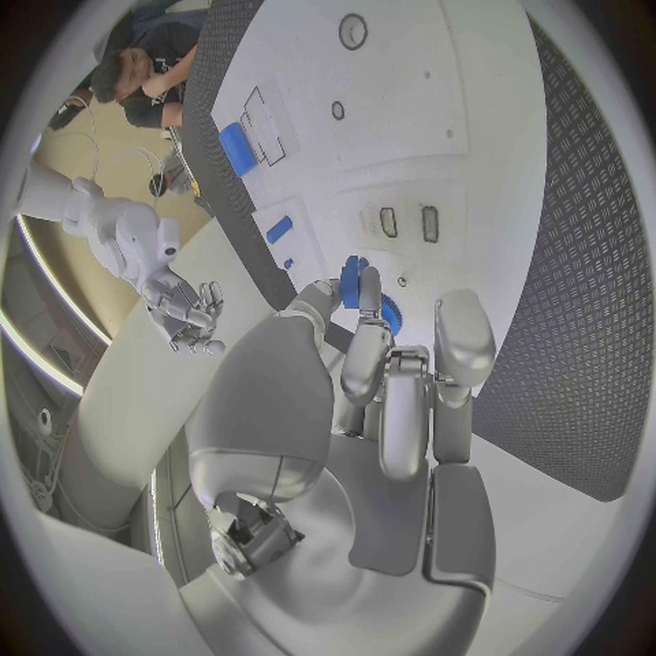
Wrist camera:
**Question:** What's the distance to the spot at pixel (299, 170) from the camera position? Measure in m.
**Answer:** Approximately 0.178 m.

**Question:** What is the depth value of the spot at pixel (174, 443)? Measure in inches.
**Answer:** Approximately 41.7 in.

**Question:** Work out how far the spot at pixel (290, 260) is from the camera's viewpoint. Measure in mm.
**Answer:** Approximately 297 mm.

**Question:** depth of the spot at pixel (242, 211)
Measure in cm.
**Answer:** Approximately 35.2 cm.

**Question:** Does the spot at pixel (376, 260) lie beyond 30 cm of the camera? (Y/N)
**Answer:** N.

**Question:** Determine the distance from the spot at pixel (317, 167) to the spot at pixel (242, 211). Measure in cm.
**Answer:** Approximately 27.6 cm.

